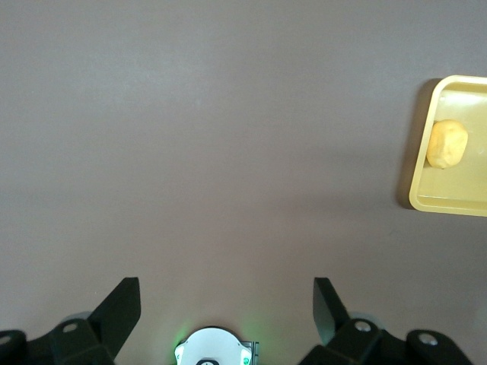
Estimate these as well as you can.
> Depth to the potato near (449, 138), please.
Estimated at 542 millimeters.
